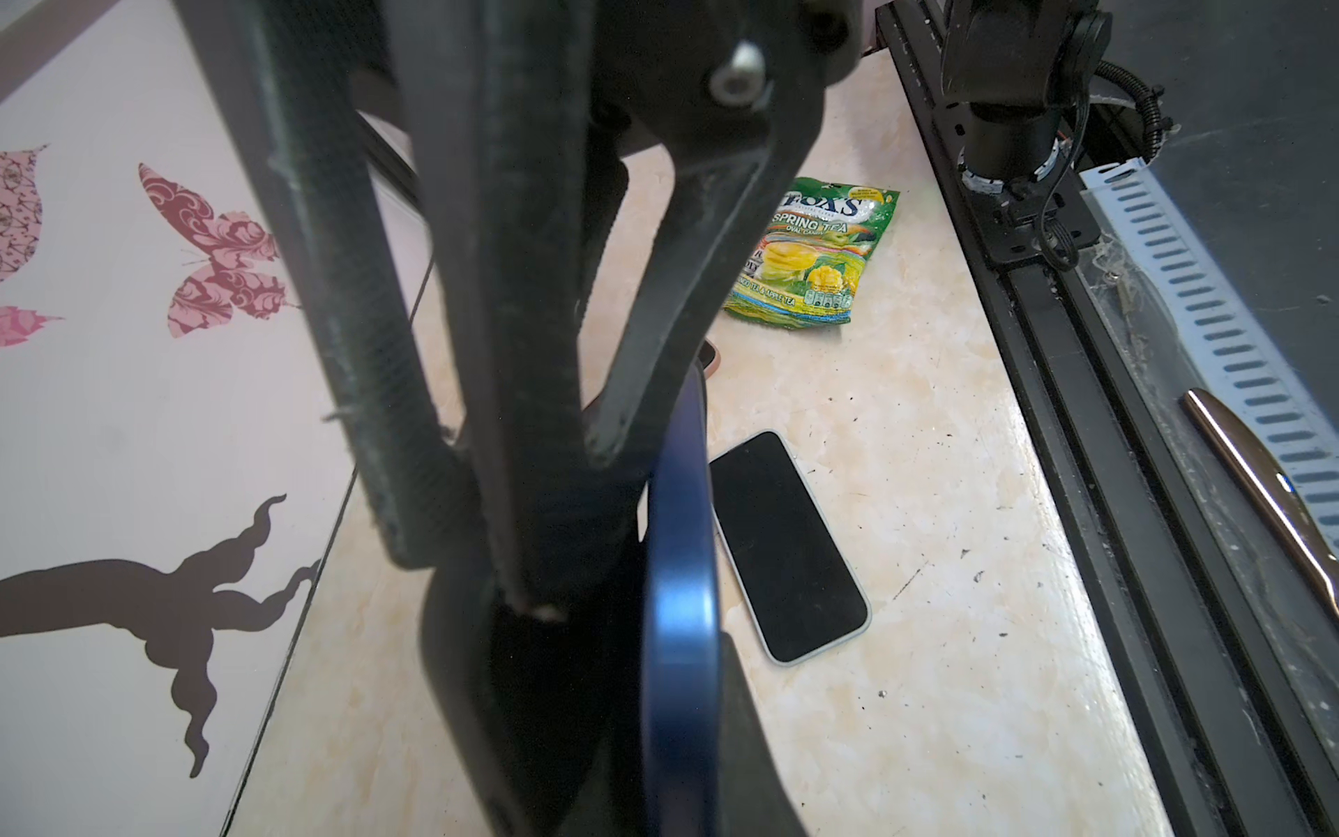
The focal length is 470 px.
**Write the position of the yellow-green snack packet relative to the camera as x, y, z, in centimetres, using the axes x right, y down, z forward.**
[10.5, -9.4, 40.8]

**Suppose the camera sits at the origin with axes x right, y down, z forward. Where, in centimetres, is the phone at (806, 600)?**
[8.7, 12.6, 31.3]

